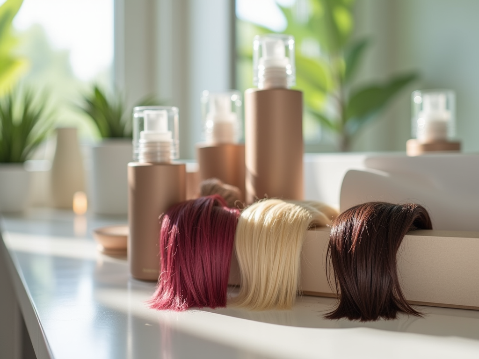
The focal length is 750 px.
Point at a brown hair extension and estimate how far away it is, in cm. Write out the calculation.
Pixel: (371, 259)
Edge pixels: (358, 319), (383, 202)
Size in pixels = sqrt((383 - 358)^2 + (319 - 202)^2) = 120 px
Real size ≈ 8.9 cm
Distance = focal length * real size / size in pixels = 750 * 8.9 / 120 = 55.6 cm
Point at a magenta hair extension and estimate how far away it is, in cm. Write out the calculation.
Pixel: (196, 254)
Edge pixels: (179, 311), (210, 196)
Size in pixels = sqrt((210 - 179)^2 + (311 - 196)^2) = 119 px
Real size ≈ 9.5 cm
Distance = focal length * real size / size in pixels = 750 * 9.5 / 119 = 59.9 cm
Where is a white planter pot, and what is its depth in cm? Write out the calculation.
Pixel: (110, 176)
Edge pixels: (107, 213), (113, 139)
Size in pixels = sqrt((113 - 107)^2 + (213 - 139)^2) = 74 px
Real size ≈ 11.0 cm
Distance = focal length * real size / size in pixels = 750 * 11.0 / 74 = 111.5 cm
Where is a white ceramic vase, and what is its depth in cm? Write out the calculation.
Pixel: (67, 168)
Edge pixels: (65, 208), (68, 127)
Size in pixels = sqrt((68 - 65)^2 + (208 - 127)^2) = 81 px
Real size ≈ 13.4 cm
Distance = focal length * real size / size in pixels = 750 * 13.4 / 81 = 124.1 cm
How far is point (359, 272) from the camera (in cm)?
54.6
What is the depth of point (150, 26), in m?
1.582
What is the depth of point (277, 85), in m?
0.672
